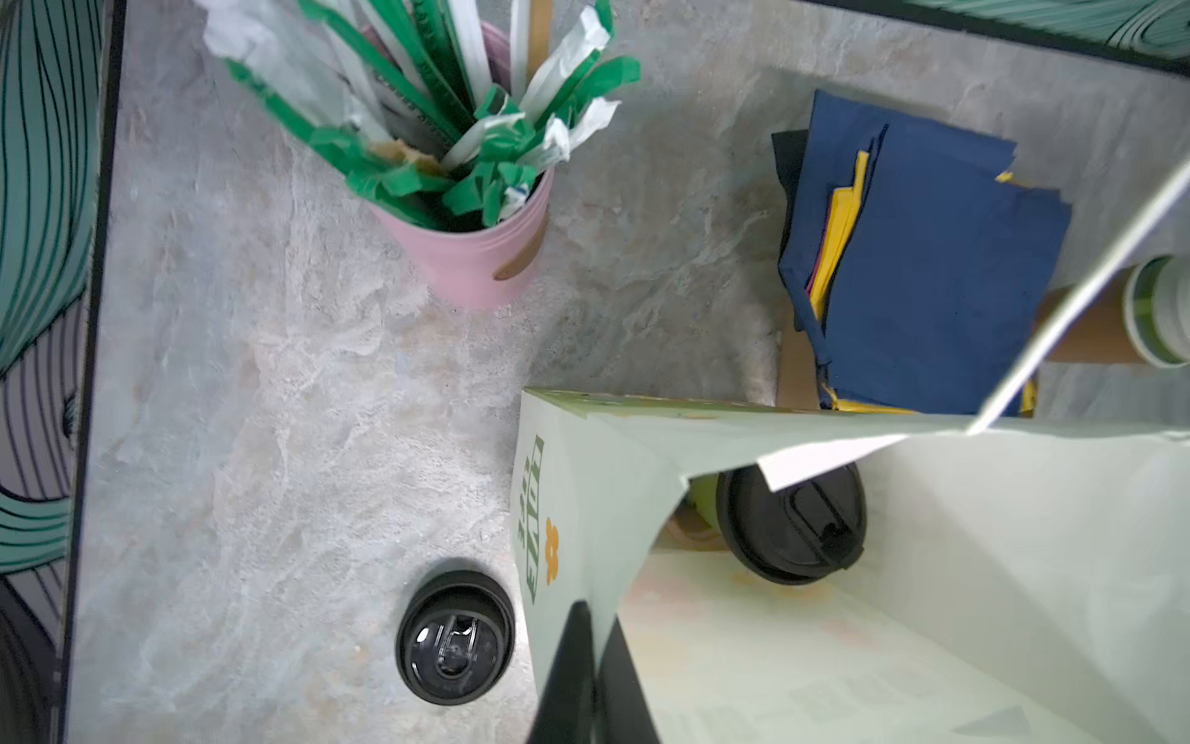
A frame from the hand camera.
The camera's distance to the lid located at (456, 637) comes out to 31 cm.
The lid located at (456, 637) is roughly 9 cm across.
